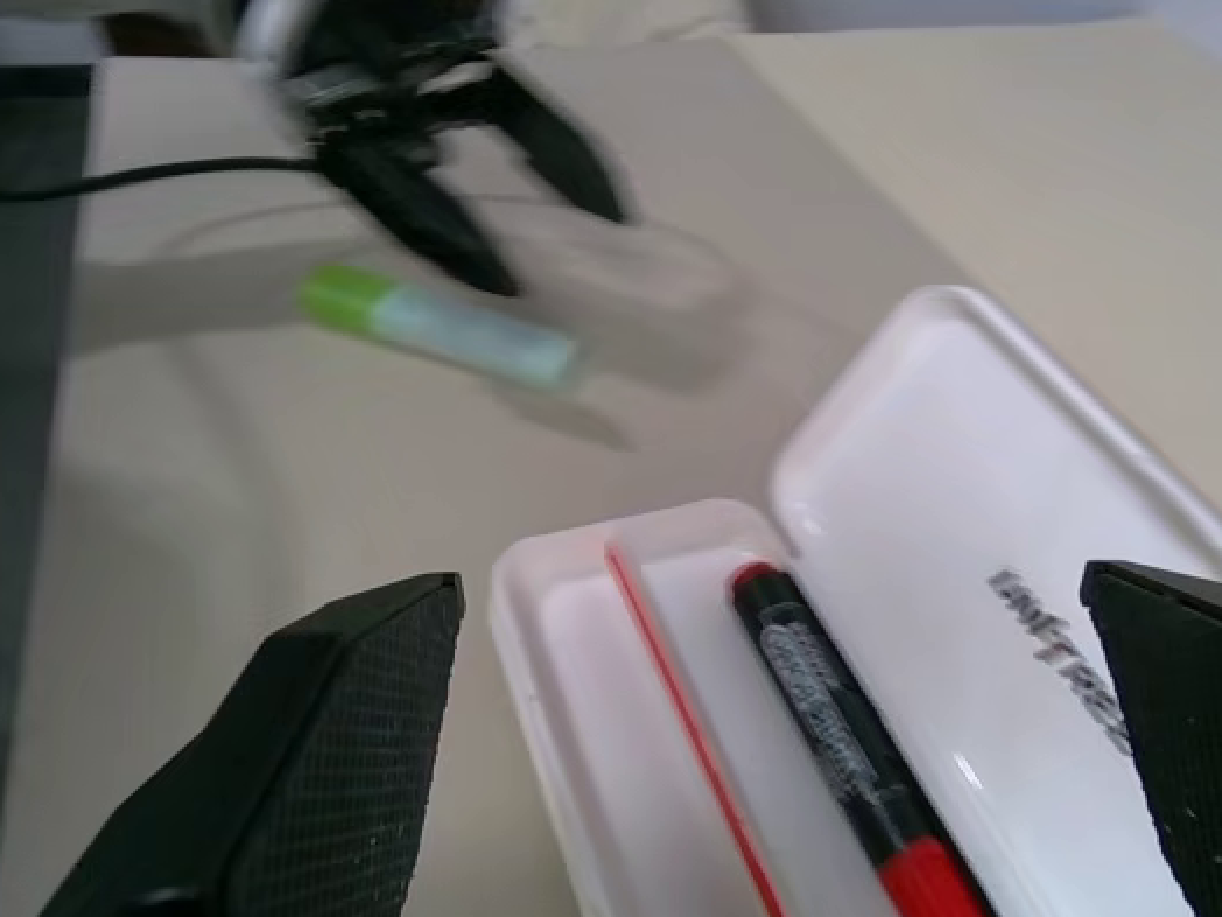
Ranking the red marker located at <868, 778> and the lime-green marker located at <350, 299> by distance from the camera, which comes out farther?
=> The lime-green marker.
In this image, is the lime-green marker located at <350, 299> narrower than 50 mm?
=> Yes.
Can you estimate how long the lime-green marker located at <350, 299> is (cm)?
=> ~10.2 cm.
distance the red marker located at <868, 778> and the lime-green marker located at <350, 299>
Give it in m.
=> ~0.245 m.
